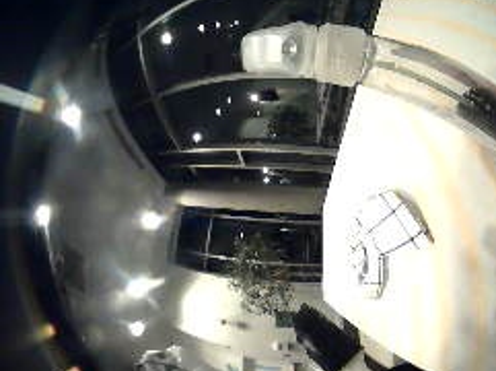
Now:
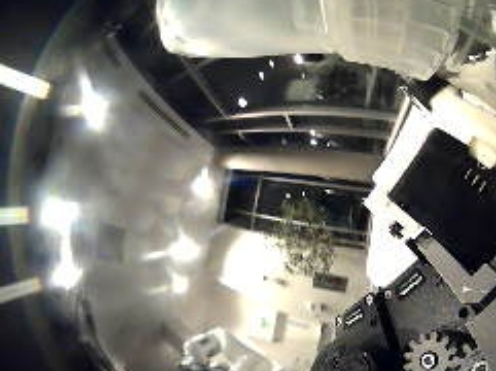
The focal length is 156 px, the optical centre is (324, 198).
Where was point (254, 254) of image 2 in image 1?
[209, 297]
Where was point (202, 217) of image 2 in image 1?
[155, 256]
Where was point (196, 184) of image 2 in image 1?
[149, 220]
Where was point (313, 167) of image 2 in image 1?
[265, 204]
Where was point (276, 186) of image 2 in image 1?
[228, 225]
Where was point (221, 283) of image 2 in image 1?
[179, 330]
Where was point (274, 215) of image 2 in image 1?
[227, 255]
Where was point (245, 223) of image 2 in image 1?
[198, 264]
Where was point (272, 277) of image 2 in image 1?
[231, 320]
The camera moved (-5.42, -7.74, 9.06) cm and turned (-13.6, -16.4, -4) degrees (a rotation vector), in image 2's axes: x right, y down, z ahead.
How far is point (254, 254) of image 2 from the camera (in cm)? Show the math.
In image 1: (209, 297)
Lens distortion: too large to triangulate
Estimated depth ≈ 368.1 cm
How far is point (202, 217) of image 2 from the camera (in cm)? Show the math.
In image 1: (155, 256)
Lens distortion: too large to triangulate
Estimated depth ≈ 370.8 cm
